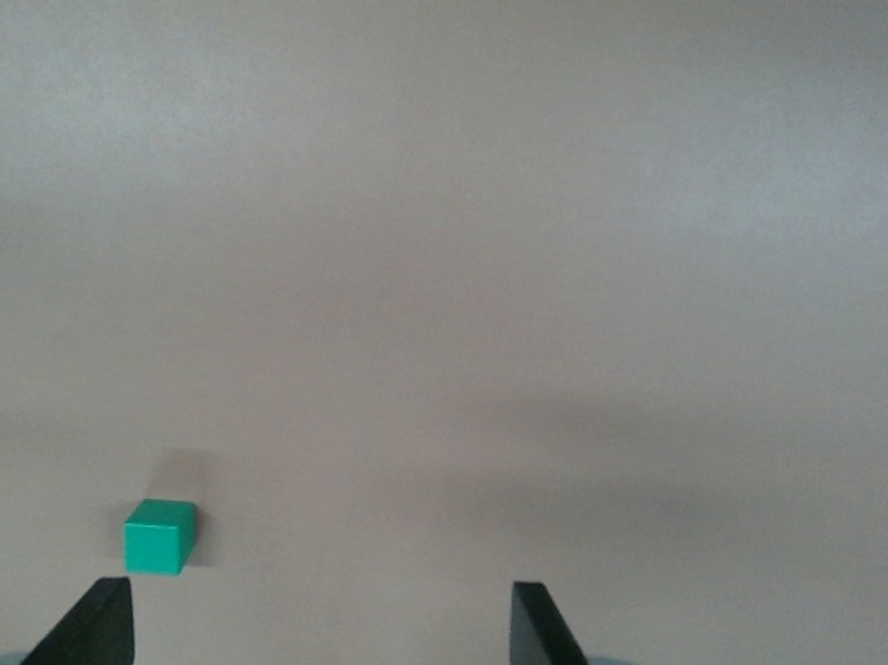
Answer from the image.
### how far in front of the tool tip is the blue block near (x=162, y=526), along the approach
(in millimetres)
390mm

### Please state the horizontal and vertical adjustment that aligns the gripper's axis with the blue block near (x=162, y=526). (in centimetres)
left 17.0cm, down 12.9cm

